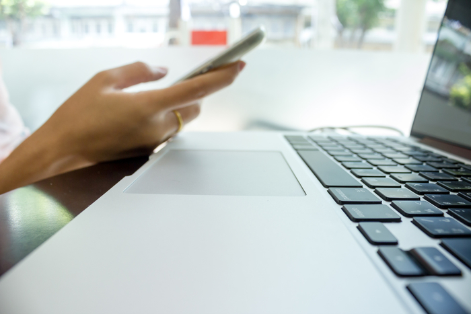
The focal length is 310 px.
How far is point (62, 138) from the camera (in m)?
0.206
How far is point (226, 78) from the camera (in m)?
0.229
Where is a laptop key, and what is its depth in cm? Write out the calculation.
Pixel: (328, 170)
Edge pixels: (298, 151), (360, 187)
Span in pixels = √((360 − 298)² + (187 − 151)²) = 72 px
True span ≈ 4.5 cm
Depth = focal length × true span / span in pixels = 310 × 4.5 / 72 = 19.4 cm
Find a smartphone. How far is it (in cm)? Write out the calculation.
Pixel: (230, 53)
Edge pixels: (173, 84), (265, 32)
Span in pixels = √((265 − 173)² + (84 − 32)²) = 106 px
True span ≈ 7.5 cm
Depth = focal length × true span / span in pixels = 310 × 7.5 / 106 = 21.9 cm
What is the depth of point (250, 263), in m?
0.110
